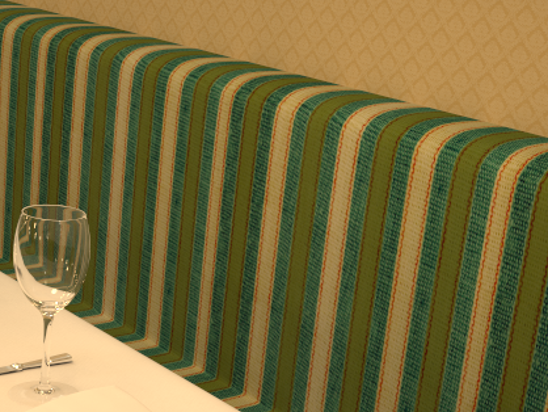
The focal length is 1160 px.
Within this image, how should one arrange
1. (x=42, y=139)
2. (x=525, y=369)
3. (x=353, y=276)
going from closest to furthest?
(x=525, y=369)
(x=353, y=276)
(x=42, y=139)

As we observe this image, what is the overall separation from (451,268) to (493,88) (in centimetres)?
37

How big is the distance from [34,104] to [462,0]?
4.34 feet

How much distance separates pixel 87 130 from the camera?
292 centimetres

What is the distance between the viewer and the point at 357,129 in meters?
2.21

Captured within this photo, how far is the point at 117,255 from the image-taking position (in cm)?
286

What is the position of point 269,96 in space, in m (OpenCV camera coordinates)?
(-0.01, -0.22, 2.42)

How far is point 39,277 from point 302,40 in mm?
1354

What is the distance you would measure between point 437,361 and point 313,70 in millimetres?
767

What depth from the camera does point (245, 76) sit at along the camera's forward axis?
252cm

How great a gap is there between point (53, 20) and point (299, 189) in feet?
3.75

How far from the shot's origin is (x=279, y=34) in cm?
262

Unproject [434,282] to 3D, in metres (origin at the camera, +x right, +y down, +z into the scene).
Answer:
(0.29, 0.14, 2.08)

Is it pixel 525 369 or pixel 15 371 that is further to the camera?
pixel 525 369

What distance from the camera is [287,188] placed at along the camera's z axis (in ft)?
7.75

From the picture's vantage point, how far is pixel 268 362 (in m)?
2.45

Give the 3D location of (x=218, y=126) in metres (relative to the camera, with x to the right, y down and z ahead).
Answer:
(-0.12, -0.17, 2.52)

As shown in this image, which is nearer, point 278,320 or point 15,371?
point 15,371

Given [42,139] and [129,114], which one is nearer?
[129,114]

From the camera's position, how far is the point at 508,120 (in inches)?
85.0

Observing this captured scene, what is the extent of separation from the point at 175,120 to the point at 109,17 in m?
0.62

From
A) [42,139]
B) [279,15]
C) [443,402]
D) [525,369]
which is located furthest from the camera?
[42,139]

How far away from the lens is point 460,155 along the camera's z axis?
6.66 ft
